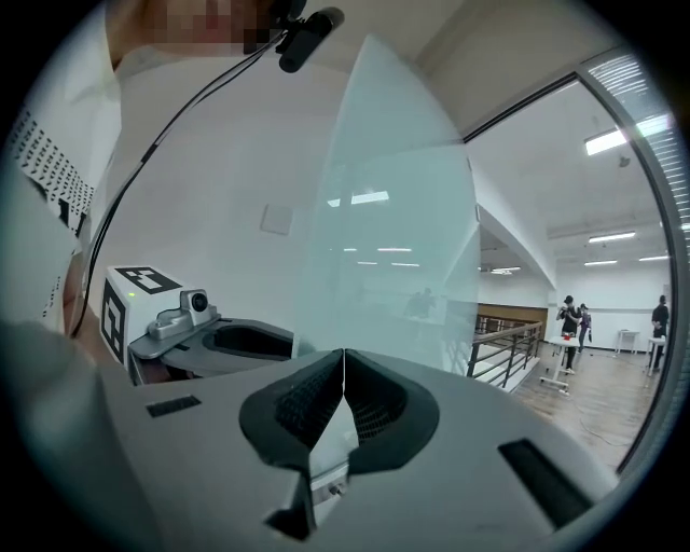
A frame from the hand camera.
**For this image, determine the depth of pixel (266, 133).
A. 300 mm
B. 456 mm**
B

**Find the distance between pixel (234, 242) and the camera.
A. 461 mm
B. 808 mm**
A

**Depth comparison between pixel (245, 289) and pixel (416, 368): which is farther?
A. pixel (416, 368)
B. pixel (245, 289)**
B

